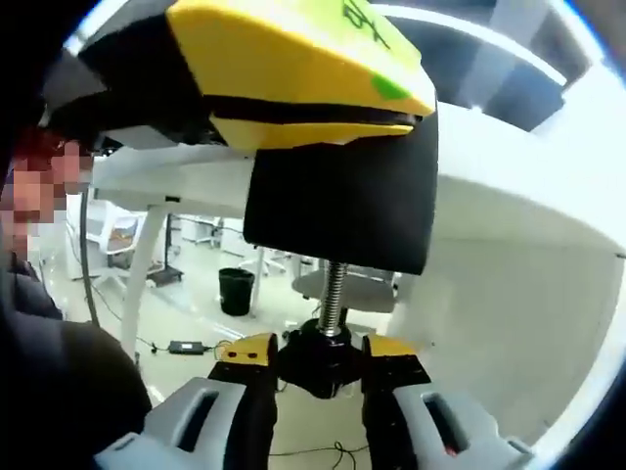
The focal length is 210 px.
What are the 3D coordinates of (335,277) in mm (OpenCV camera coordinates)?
(5, 15, 73)

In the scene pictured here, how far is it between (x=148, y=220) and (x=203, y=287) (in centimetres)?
125.3

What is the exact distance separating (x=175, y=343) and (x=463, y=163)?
1121 mm

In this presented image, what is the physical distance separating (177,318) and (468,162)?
1.370 metres

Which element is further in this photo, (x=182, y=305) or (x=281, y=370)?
(x=182, y=305)

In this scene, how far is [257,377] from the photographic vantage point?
0.060m

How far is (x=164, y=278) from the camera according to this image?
52.12 inches

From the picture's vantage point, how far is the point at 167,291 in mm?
1205

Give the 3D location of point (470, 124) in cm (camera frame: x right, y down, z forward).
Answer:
(4.2, -3.1, 4.1)

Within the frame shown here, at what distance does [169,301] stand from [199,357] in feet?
2.094

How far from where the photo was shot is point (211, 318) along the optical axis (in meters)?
1.076

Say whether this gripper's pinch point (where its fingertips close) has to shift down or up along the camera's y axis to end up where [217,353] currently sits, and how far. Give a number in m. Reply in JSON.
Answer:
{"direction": "down", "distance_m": 0.510}

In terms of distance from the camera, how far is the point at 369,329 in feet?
3.999

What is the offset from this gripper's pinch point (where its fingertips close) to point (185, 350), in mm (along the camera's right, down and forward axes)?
(-642, 473, 561)

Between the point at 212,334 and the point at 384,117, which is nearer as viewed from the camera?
the point at 384,117

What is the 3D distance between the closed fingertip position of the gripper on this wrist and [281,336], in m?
1.124

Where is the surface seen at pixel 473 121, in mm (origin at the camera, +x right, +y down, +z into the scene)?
(43, -33, 40)

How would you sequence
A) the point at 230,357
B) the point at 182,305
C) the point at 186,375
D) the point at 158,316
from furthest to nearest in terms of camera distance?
1. the point at 182,305
2. the point at 158,316
3. the point at 186,375
4. the point at 230,357

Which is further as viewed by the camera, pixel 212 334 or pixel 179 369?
pixel 212 334

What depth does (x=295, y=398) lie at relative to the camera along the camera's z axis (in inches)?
24.66

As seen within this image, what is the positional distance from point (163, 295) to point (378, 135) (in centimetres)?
166.2

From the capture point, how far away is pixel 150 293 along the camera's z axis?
107.7 centimetres

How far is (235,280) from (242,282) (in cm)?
4.6

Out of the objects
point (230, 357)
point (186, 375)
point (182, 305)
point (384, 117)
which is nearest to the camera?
point (384, 117)

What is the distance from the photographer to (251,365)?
0.067m

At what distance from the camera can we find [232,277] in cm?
120.3

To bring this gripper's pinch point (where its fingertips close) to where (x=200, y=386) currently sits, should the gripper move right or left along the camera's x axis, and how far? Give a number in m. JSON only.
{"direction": "left", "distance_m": 0.053}
